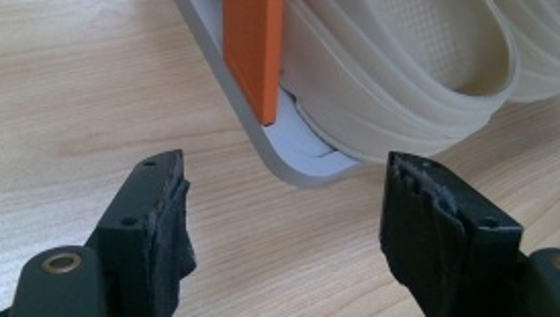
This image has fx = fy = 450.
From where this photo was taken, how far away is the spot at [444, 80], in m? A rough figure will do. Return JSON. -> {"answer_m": 0.20}
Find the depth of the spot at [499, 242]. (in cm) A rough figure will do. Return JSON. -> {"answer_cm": 7}
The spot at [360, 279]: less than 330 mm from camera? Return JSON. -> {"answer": true}
